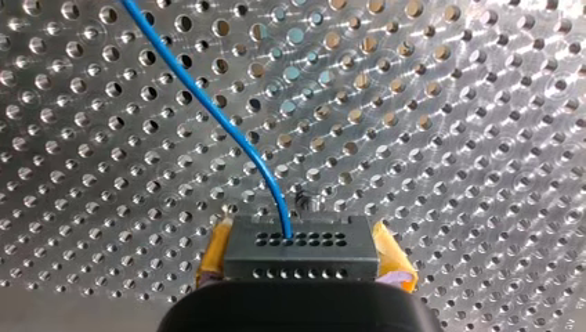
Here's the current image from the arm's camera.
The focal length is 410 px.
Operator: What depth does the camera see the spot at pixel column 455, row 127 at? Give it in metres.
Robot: Depth: 0.249m.
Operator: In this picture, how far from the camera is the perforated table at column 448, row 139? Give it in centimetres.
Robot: 25.0cm, roughly.
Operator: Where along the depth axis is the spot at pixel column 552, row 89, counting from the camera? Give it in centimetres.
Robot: Its depth is about 23.6cm.
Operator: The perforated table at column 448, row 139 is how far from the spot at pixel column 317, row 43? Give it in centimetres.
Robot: 9.7cm or so.
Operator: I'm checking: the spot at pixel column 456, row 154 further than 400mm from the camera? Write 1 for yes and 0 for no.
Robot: 0
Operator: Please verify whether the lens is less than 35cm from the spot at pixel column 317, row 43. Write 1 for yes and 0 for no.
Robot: 1
